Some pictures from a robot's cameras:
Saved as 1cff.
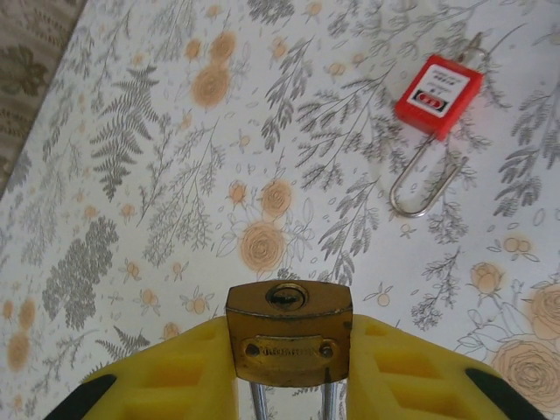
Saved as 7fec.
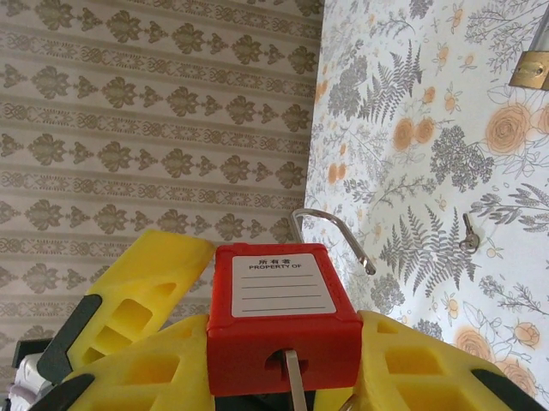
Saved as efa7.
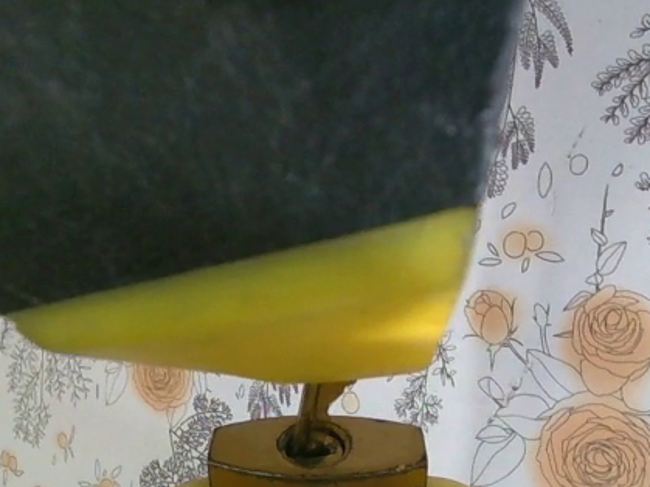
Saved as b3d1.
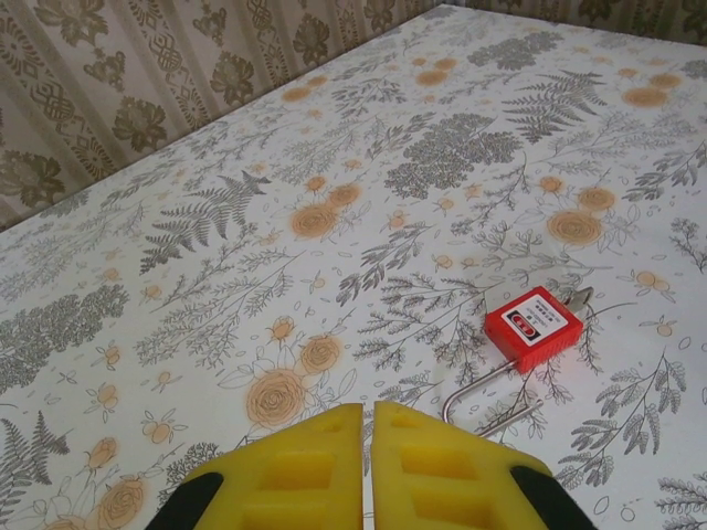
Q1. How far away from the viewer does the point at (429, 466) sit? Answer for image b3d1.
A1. 7.3 centimetres

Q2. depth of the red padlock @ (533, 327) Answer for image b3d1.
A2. 26.3 centimetres

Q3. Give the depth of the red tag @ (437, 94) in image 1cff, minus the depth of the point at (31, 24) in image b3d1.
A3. -21.3 centimetres

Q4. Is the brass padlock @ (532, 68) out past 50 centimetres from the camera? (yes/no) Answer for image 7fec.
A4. no

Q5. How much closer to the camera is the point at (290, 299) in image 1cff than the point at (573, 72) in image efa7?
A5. 12.2 centimetres

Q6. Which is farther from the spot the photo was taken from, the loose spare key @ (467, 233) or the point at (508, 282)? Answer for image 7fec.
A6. the loose spare key @ (467, 233)

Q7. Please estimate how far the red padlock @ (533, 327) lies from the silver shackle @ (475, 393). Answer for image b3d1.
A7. 5.4 centimetres

